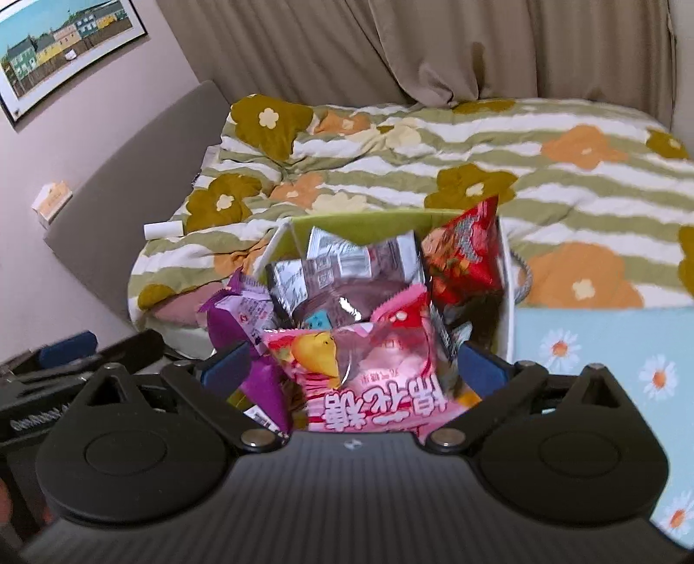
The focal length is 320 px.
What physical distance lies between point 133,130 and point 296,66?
0.749m

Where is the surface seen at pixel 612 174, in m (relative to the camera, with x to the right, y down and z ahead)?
(0.692, -0.251, 0.619)

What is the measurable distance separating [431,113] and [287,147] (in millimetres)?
512

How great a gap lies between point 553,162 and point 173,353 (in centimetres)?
139.3

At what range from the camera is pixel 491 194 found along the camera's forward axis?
72.0 centimetres

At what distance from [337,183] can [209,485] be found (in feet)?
3.184

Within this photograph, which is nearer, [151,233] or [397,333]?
[397,333]

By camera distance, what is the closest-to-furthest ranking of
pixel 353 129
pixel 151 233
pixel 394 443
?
pixel 394 443 → pixel 151 233 → pixel 353 129

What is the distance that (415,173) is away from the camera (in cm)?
86.3

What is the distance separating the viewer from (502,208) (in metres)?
0.657

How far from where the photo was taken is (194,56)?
3.879 feet

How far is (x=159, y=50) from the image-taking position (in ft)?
3.405

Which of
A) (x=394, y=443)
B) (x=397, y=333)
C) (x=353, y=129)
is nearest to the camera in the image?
(x=394, y=443)

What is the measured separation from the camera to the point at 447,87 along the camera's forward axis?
1055 mm

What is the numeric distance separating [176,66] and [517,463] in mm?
1726

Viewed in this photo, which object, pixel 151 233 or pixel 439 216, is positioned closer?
pixel 439 216

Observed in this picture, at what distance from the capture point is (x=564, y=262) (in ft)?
1.782

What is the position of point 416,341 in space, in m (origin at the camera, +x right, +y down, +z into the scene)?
(0.032, 0.035, 0.154)

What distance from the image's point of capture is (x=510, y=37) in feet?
2.751

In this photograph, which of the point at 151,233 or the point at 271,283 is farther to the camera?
the point at 151,233

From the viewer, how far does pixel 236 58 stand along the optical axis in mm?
1190

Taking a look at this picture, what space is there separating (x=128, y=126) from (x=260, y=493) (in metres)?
1.410

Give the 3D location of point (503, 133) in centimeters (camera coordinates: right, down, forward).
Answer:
(46.4, -41.2, 84.4)
